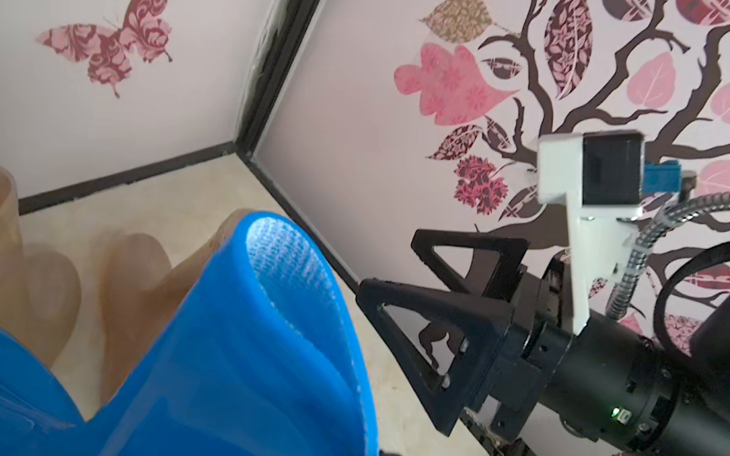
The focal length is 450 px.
What is the Euclidean distance between the spot at (418,454) and the spot at (642,441), in metres? Tell me briefly.

Estimated: 0.507 metres.

Which one is less deep in the scene, the spot at (263,52) or the spot at (563,34)? Tell me briefly.

Going with the spot at (563,34).

Quick check: how far is the spot at (563,34) from the spot at (263,52), in metres? Answer in a sentence.

That's roughly 0.502 metres.

Depth reading at the spot at (77,135), in metres? Tell me briefly.

0.635 metres, roughly.

